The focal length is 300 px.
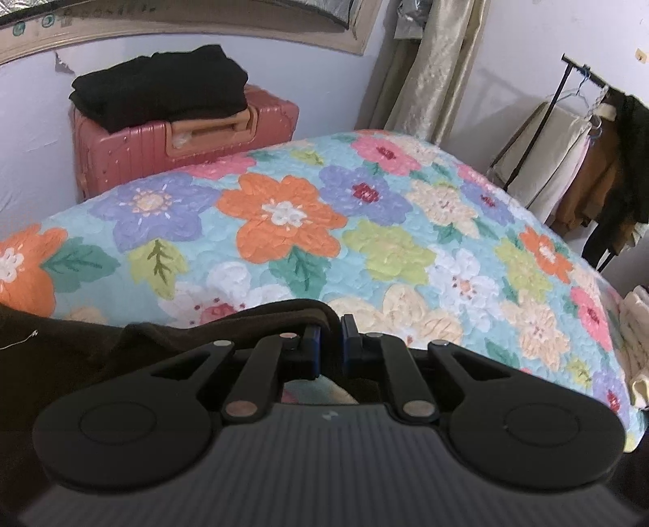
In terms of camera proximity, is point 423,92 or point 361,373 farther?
point 423,92

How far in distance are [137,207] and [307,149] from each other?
1.050 ft

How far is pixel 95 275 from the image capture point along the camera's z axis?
23.3cm

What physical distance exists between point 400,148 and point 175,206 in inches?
21.07

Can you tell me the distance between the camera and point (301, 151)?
513mm

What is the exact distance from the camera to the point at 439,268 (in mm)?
394

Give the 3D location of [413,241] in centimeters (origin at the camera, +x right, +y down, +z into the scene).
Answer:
(12.2, -1.5, 42.4)

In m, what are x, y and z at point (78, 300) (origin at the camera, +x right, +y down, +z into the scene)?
(-0.236, 0.047, 0.210)

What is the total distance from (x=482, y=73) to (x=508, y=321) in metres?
1.242

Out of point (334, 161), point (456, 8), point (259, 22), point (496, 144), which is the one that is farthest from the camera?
point (496, 144)

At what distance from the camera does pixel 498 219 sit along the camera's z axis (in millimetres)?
575

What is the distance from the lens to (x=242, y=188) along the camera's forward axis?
38.3 cm

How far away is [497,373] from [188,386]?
3.31 inches

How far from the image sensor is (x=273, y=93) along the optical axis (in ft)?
2.758

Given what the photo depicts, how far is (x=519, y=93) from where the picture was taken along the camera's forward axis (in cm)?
100.1

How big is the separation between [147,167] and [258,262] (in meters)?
0.245

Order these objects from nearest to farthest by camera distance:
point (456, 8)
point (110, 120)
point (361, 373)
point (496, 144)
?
point (361, 373)
point (110, 120)
point (456, 8)
point (496, 144)

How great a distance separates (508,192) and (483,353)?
0.876 meters

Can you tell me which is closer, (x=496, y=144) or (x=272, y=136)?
(x=272, y=136)

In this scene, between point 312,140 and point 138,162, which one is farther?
point 312,140

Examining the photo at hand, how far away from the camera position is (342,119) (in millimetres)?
1199

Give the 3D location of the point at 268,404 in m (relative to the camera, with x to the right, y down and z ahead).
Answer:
(-0.014, 0.035, 0.062)

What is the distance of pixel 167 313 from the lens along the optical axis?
9.43 inches
